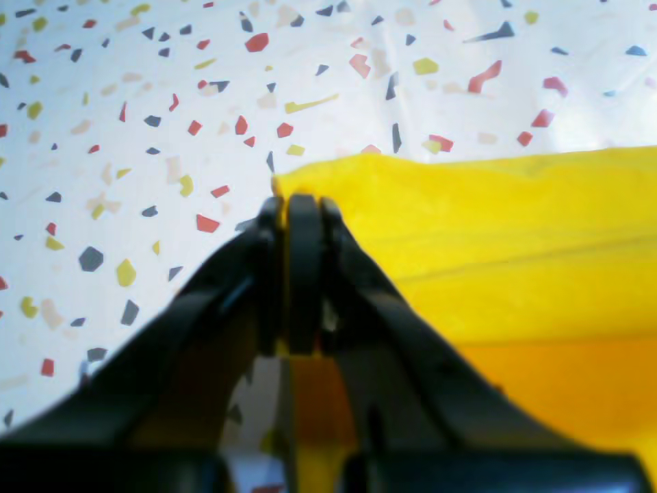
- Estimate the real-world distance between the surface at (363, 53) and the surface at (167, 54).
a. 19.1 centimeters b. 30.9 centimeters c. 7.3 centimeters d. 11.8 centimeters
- d
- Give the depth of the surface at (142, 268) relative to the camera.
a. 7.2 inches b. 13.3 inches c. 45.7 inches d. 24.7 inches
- a
